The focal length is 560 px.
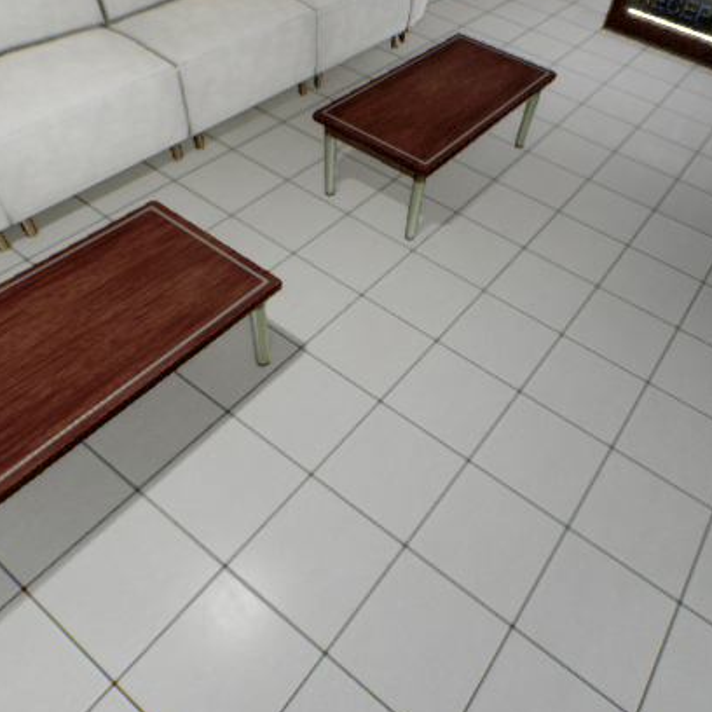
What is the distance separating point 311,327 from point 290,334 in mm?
117

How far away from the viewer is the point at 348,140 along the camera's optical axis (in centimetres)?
325

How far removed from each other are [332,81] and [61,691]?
14.3 ft

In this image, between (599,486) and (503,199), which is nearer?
(599,486)

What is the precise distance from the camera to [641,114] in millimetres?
4628

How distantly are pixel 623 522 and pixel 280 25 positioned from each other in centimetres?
365

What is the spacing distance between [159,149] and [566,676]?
3.51m

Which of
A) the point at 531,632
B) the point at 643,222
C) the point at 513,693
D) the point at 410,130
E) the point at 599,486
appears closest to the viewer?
the point at 513,693

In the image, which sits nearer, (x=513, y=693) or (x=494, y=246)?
(x=513, y=693)

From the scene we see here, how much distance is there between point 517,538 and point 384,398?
870 mm

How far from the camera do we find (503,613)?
6.85 ft

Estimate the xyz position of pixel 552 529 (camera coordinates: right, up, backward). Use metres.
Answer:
(0.84, -0.74, -2.31)

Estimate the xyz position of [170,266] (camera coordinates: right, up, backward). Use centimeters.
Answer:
(-77, 37, -239)

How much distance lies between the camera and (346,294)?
311 centimetres

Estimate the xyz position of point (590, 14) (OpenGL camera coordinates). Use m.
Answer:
(2.49, 3.59, -5.89)

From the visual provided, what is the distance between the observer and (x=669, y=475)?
2.50m

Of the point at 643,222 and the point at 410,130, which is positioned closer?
the point at 410,130

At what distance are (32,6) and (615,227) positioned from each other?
364 cm

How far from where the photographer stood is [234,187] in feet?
11.9

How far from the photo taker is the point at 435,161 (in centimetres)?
301

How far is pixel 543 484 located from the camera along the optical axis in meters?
2.44

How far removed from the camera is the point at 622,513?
2.37 metres

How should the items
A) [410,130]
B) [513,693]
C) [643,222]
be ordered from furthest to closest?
[643,222]
[410,130]
[513,693]
